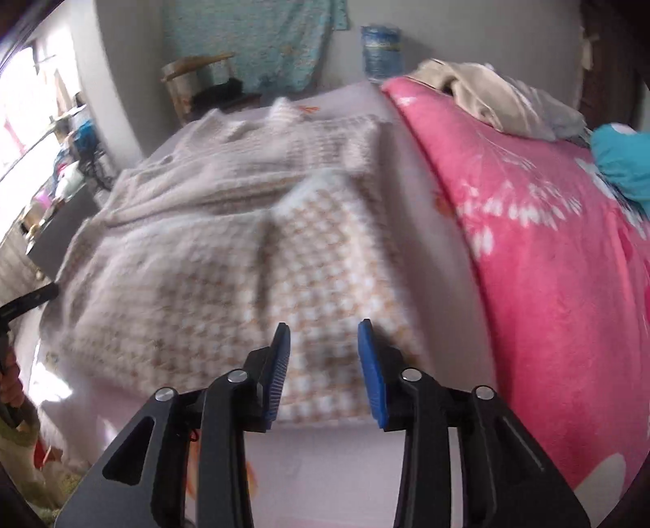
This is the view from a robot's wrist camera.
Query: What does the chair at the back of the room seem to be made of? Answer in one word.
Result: Wood
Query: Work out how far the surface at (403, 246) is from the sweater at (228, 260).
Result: Straight line: 12.0cm.
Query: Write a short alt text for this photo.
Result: Black gripper jaws in front of a fuzzy checked textile laid out on a bed-like surface beside a pink blanket.
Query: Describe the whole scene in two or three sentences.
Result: A fuzzy, beige and white checked garment or cloth is spread out on a pale sheet, next to a bright pink blanket with white patterns. Black gripper jaws, one with a blue inner face, reach in from the bottom of the view. Behind them are a chair, a large water bottle and a hanging teal cloth, with bright light coming in from the left.
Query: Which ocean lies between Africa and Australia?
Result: The Indian Ocean
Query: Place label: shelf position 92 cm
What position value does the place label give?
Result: 92 cm
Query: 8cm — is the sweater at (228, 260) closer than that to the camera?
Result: No.
